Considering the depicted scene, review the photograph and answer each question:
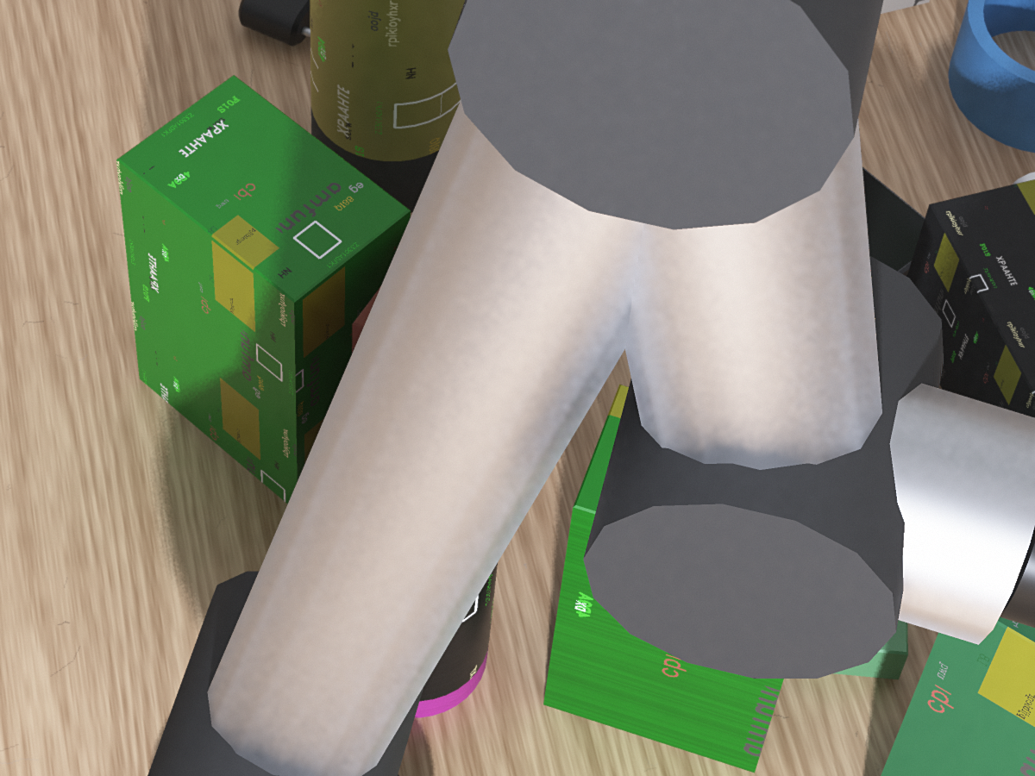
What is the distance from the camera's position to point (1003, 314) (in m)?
1.106

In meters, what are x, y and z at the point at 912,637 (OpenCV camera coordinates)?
(0.172, 0.109, 1.099)

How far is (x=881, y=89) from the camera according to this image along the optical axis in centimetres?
128.2

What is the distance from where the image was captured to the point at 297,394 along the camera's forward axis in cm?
104.1

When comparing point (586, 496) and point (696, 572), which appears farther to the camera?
point (586, 496)

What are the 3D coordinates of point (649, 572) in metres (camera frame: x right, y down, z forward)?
(0.036, 0.050, 0.679)

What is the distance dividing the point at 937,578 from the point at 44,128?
2.223 ft

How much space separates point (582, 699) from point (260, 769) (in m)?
0.228

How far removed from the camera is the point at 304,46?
1.274 m

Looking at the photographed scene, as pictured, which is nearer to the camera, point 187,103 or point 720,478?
point 720,478

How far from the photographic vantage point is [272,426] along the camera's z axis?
1.077 m

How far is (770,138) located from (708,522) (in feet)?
0.515

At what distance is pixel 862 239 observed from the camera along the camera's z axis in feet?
2.007

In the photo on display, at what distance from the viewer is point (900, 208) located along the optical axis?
1.227 m

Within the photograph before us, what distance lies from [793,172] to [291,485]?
1.966 feet

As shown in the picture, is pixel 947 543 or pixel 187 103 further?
pixel 187 103

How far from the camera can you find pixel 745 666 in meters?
0.707
